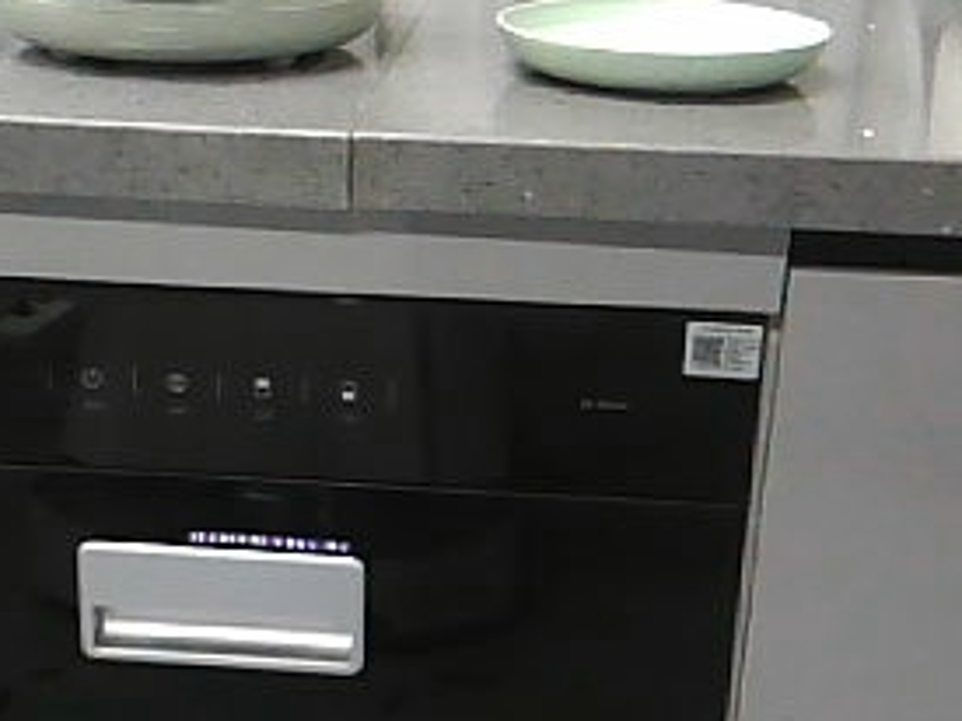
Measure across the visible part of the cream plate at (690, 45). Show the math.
True size ≈ 17.5 cm
Endpoints: (512, 45), (823, 45)
Apparent size = 823 - 512 = 311 px
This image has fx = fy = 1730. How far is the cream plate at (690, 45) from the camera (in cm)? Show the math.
Distance from the camera = focal length × true size / apparent size = 1730 × 17.5 / 311 = 97.3 cm
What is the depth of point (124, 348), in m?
0.94
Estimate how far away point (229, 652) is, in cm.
101.7
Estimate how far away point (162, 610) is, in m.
1.01
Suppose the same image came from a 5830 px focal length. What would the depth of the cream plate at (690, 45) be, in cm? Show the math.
Distance from the camera = focal length × true size / apparent size = 5830 × 17.5 / 311 = 328.1 cm
